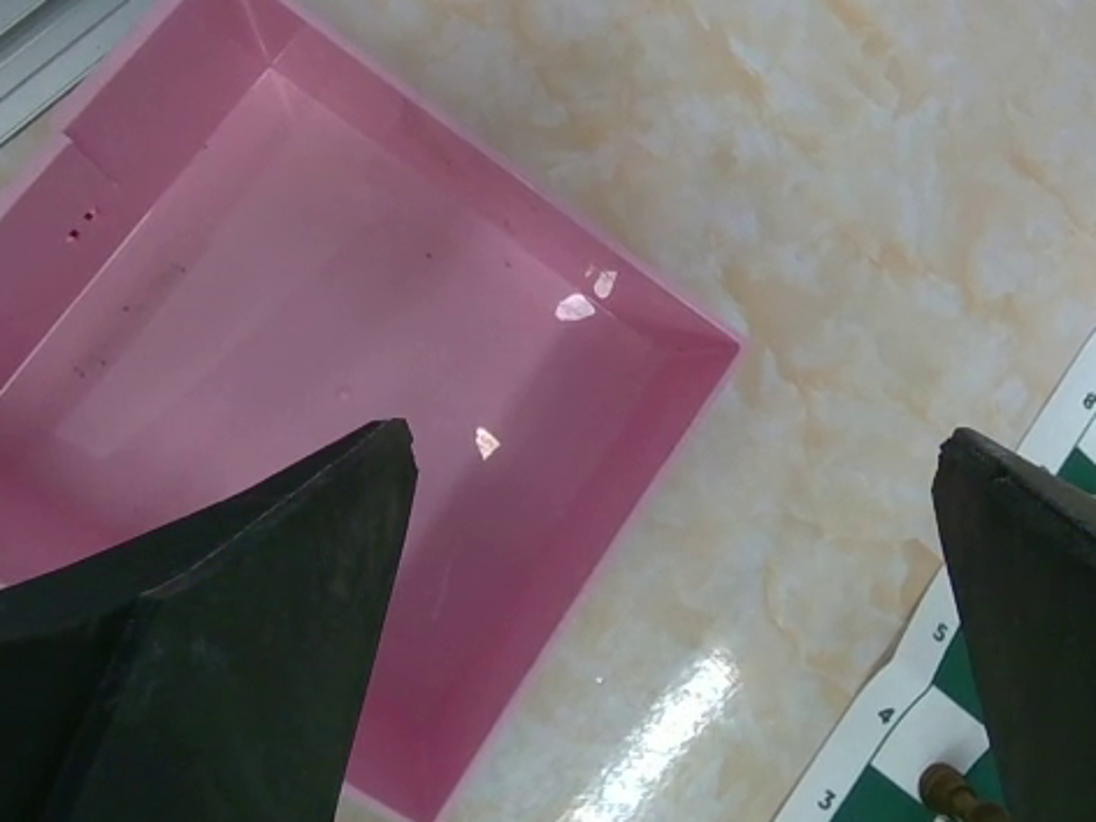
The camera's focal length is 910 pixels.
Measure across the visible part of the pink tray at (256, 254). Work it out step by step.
Real size ~ 16.4 cm
Edge pixels: (2, 198), (586, 578)
Size in pixels = sqrt((586 - 2)**2 + (578 - 198)**2) = 697 px
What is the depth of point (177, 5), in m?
0.210
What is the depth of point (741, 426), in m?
0.323
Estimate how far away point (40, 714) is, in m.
0.064
